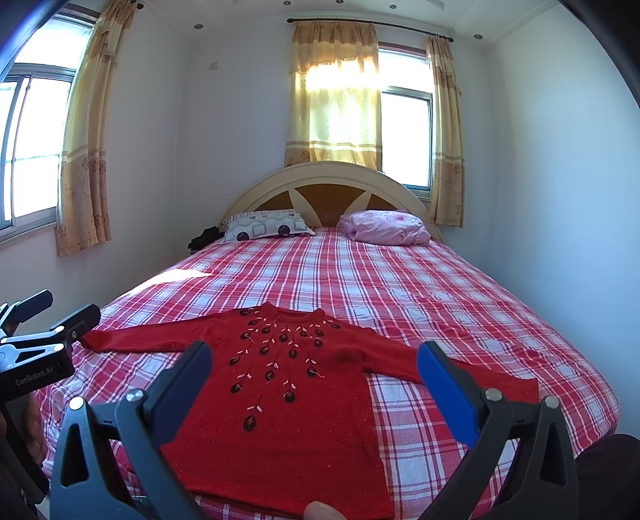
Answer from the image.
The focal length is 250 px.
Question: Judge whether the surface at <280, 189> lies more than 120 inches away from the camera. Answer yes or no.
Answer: no

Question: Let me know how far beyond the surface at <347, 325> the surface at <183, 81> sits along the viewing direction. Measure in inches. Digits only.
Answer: 40.3

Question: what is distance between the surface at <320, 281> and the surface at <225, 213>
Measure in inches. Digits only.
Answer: 59.4

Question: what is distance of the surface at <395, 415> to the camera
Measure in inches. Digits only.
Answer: 13.4

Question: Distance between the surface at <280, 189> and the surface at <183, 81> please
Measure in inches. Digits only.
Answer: 65.4

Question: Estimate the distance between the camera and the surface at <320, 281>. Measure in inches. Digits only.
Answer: 36.3

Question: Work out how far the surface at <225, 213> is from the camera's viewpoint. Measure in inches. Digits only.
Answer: 81.2

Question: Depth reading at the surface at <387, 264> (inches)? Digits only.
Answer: 45.3

